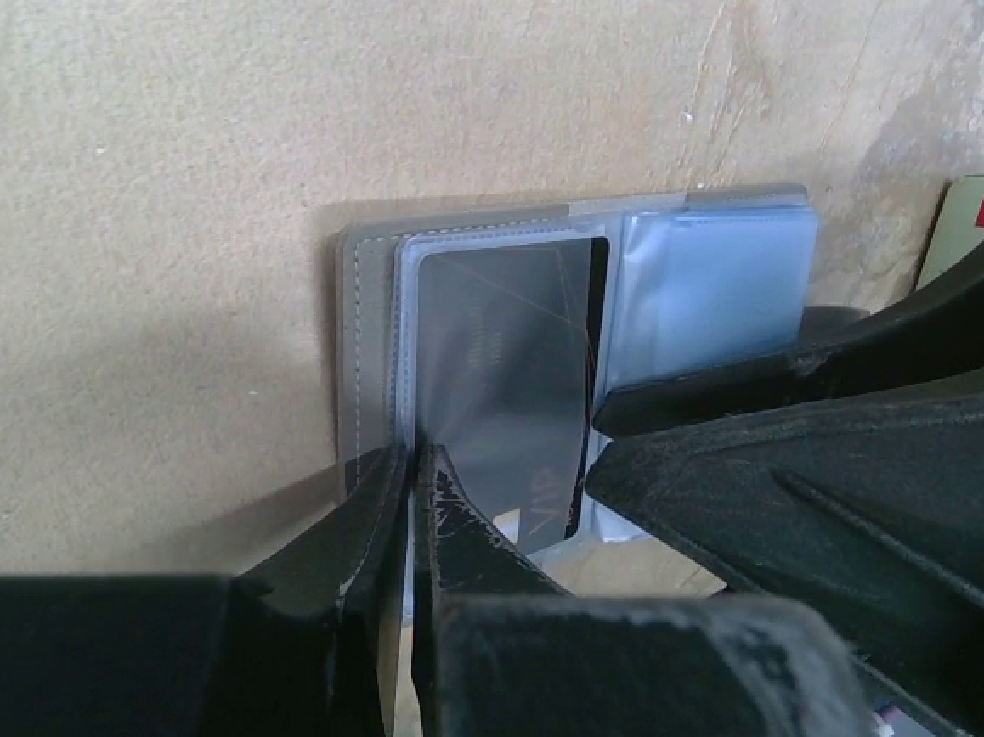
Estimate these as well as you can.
The black credit card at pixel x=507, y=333 is located 3.6 centimeters from the end effector's fingertips.
